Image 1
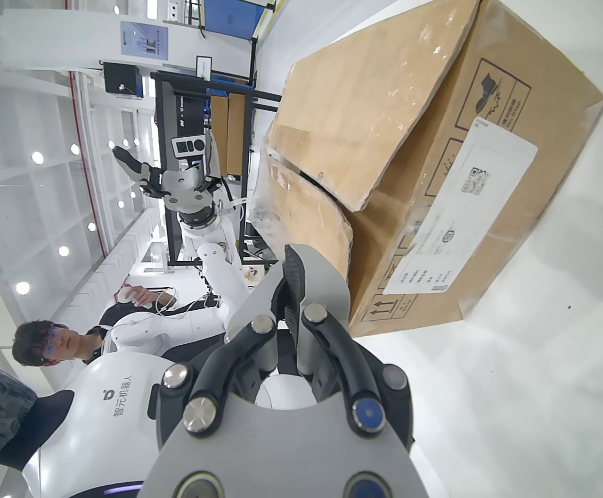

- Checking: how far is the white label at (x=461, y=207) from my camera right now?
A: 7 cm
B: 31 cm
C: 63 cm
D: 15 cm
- D
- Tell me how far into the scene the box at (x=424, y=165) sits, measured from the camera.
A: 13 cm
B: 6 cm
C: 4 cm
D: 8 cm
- A
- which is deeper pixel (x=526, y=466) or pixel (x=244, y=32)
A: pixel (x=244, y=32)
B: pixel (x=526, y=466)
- A
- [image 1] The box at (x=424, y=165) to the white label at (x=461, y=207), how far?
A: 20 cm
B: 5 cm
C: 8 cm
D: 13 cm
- B
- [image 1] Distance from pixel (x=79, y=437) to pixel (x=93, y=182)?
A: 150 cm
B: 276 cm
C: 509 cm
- C
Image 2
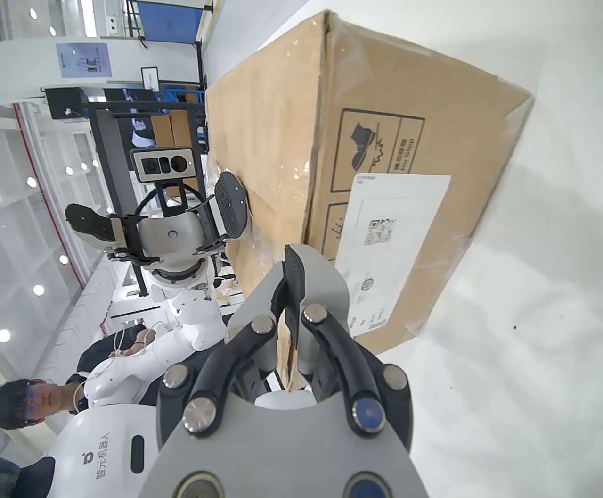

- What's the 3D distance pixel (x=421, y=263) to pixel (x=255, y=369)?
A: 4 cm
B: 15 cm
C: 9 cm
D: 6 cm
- B
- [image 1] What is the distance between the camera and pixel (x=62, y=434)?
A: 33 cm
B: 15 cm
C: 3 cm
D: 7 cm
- A
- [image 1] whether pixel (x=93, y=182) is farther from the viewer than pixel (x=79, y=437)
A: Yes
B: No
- A
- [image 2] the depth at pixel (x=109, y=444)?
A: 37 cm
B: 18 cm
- A
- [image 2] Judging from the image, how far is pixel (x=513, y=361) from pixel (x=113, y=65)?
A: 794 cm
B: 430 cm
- B
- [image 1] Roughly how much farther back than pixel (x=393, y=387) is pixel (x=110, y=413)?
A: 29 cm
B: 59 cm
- A
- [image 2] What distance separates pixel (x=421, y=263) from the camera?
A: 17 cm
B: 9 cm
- A
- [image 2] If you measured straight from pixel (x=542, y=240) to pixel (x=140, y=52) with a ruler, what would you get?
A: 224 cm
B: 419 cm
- B
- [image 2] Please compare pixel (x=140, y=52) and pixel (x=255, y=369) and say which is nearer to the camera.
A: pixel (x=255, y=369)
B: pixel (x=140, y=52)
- A
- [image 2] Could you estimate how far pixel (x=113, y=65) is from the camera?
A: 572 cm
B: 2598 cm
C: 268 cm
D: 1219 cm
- C
